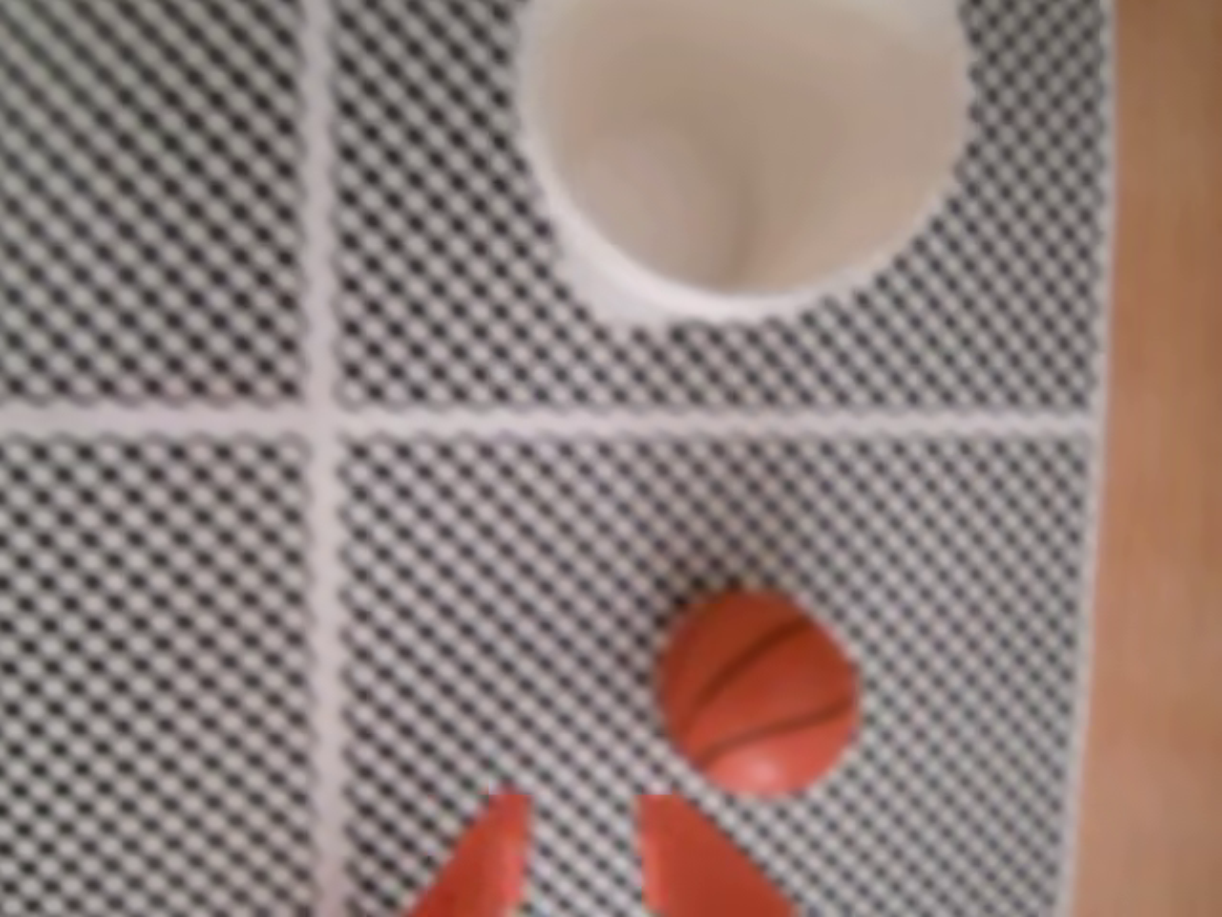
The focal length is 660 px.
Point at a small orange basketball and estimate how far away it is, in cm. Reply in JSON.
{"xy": [758, 690], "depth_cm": 18.7}
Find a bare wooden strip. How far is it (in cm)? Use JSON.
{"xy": [1165, 461], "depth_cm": 26.1}
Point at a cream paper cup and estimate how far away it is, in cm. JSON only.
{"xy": [745, 144], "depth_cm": 15.6}
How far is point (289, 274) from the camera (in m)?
0.206
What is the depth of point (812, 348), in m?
0.232
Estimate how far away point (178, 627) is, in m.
0.210
